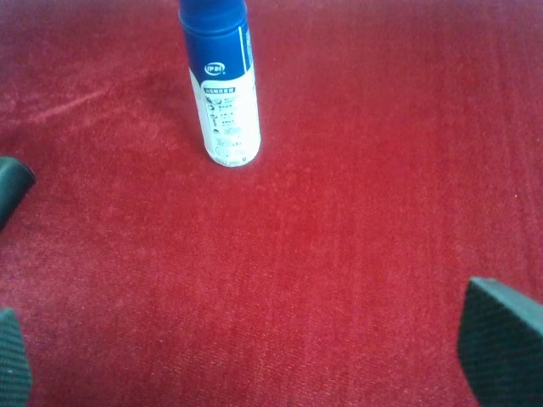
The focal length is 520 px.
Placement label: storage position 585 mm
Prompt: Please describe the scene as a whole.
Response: A red, velvety fabric fills most of the view, and a blue and white cylindrical container with printed text is near the top. A dark, rounded object is partly visible at the left edge. Dark, blurred shapes, which are probably the gripper's fingers, appear in the lower left and lower right corners.

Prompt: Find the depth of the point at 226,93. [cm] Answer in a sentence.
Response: I'd estimate 39.2 cm.

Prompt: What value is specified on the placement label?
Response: The specified value is 585 mm.

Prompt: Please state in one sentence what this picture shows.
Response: The picture shows a blue and white cylindrical container on a red fabric surface, with dark objects partly visible at the edges.

